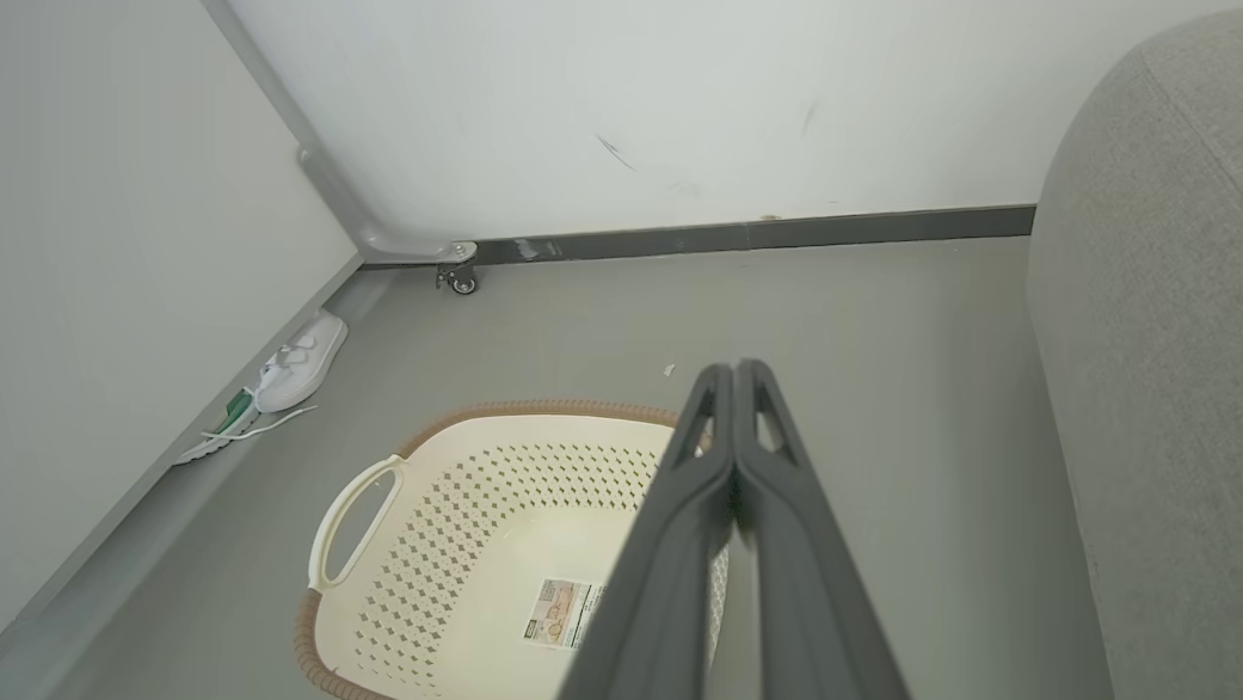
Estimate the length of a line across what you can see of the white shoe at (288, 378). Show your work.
True size: about 16.7 cm
Edge pixels: (260, 410), (342, 321)
Size in the image = sqrt((342 - 260)^2 + (410 - 321)^2) = 121 px
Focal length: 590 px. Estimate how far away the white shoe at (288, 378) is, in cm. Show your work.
Depth = focal length * true size / size in the image = 590 * 16.7 / 121 = 81.4 cm
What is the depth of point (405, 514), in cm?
48.6
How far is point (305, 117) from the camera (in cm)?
79.8
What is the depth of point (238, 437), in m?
0.759
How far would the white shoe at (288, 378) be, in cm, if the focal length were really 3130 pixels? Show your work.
Depth = focal length * true size / size in the image = 3130 * 16.7 / 121 = 432.0 cm
